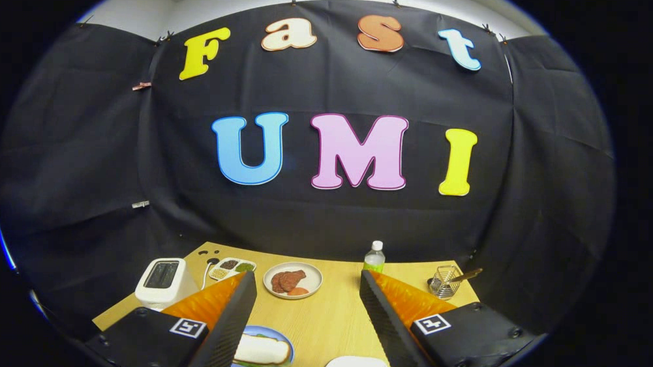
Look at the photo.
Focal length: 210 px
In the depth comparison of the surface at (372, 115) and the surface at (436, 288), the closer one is the surface at (436, 288).
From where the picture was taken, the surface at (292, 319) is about nineteen inches away.
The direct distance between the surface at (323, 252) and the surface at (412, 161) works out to twenty-two inches.
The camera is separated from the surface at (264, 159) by thirty-two inches.
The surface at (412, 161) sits twenty-nine inches from the camera.
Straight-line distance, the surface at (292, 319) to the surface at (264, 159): twenty-six inches.
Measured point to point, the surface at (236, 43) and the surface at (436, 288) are fifty-two inches apart.
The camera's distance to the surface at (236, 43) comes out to twenty-seven inches.
